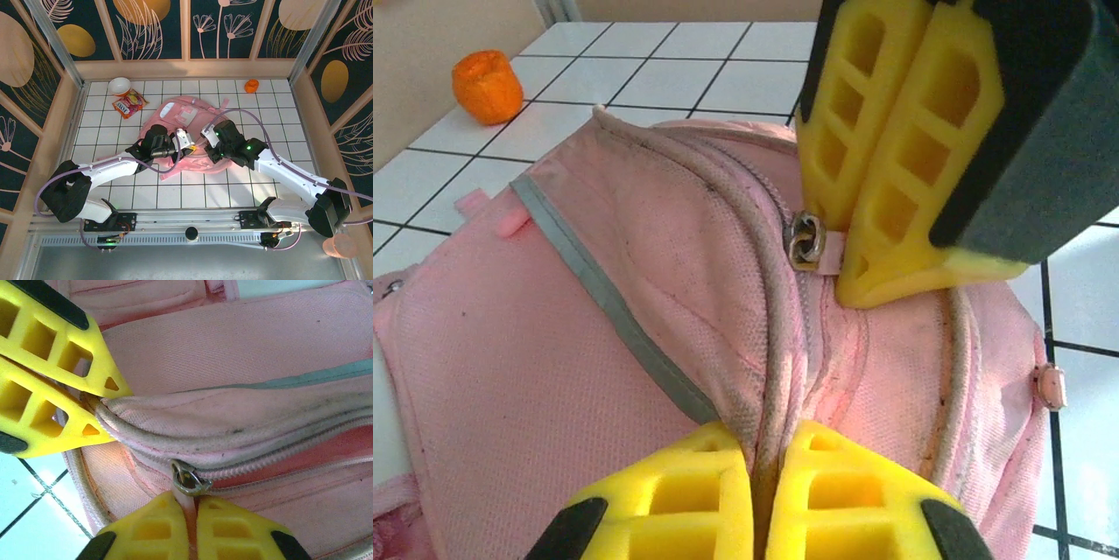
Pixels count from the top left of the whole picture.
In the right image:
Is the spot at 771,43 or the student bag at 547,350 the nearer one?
The student bag at 547,350.

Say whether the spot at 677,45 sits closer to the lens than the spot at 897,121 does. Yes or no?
No.

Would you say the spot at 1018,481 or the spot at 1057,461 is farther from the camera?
The spot at 1057,461.

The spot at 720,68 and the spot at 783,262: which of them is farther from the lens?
The spot at 720,68.

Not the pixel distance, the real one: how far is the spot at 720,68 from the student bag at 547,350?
Approximately 429 mm.

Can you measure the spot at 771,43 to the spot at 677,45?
Approximately 118 mm.

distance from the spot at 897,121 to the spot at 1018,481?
Approximately 105 mm.

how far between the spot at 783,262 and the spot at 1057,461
Approximately 207 mm.

